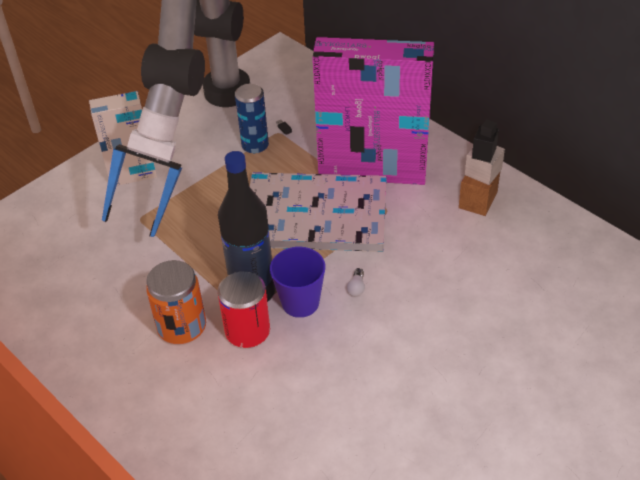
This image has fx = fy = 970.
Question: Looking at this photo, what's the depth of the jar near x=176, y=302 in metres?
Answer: 1.48

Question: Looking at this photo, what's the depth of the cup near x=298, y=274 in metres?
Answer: 1.61

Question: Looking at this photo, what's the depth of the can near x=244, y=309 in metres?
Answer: 1.47

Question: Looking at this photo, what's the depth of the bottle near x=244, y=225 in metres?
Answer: 1.47

